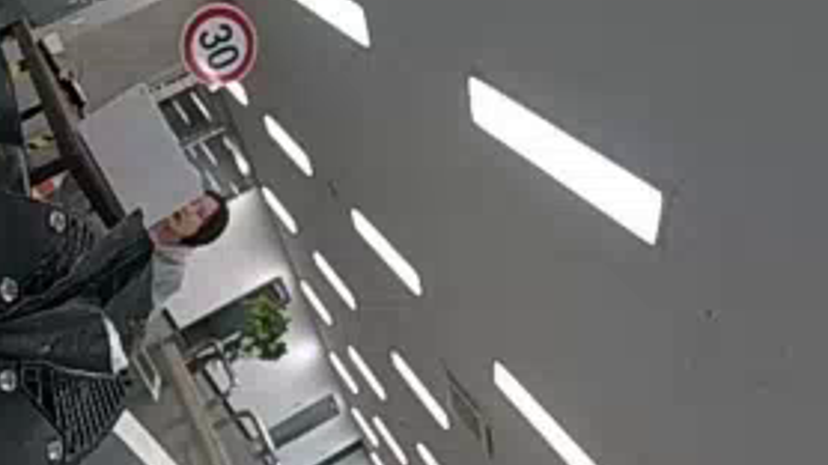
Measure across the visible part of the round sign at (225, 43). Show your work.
True size ~ 43.8 cm
Edges: (183, 43), (257, 43)
Size in the image = 257 - 183 = 74 px
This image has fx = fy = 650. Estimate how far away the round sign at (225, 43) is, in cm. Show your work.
Distance from the camera = focal length * true size / size in the image = 650 * 43.8 / 74 = 384.7 cm
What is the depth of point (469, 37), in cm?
314.7
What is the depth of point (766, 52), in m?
1.837
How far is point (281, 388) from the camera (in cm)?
832.8
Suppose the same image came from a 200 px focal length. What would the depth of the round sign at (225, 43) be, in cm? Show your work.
Distance from the camera = focal length * true size / size in the image = 200 * 43.8 / 74 = 118.4 cm
